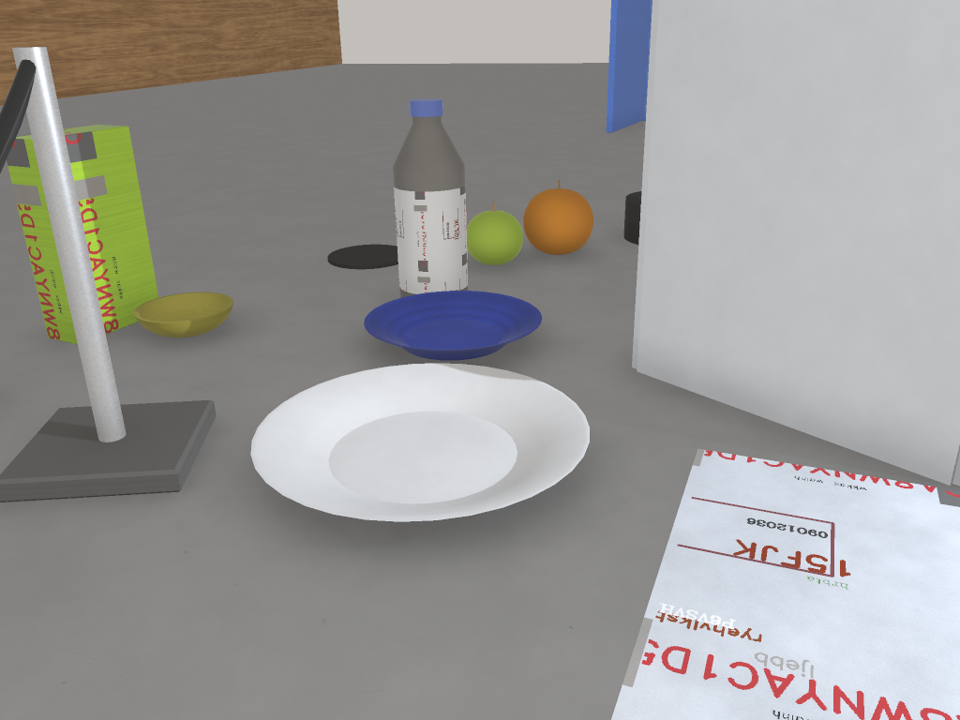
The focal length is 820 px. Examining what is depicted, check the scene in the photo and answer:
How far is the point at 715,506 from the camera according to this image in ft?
1.488

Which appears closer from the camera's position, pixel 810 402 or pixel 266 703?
pixel 266 703

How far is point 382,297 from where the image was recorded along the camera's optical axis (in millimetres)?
807

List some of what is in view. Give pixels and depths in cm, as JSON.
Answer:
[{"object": "coaster", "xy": [365, 257], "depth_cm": 93.0}, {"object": "bottle", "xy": [430, 205], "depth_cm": 73.1}]

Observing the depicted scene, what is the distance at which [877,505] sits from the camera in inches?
17.78

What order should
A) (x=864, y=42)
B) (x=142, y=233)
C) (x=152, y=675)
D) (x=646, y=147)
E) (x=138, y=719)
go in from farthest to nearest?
(x=142, y=233), (x=646, y=147), (x=864, y=42), (x=152, y=675), (x=138, y=719)

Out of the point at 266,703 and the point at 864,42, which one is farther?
the point at 864,42

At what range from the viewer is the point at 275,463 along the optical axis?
1.550 feet

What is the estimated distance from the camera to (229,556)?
420 mm

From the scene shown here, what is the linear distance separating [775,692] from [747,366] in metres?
0.264

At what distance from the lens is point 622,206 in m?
1.170

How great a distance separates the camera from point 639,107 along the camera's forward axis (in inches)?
81.00

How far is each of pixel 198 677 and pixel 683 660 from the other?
20.3 centimetres

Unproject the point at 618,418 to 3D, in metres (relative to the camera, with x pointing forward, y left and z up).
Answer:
(0.556, -0.093, -0.040)

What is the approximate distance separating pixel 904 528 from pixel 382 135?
5.549 ft

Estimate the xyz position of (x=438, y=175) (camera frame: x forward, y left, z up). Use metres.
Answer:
(0.723, 0.037, 0.162)

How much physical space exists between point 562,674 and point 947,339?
0.284m

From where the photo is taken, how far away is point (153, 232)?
42.52 inches
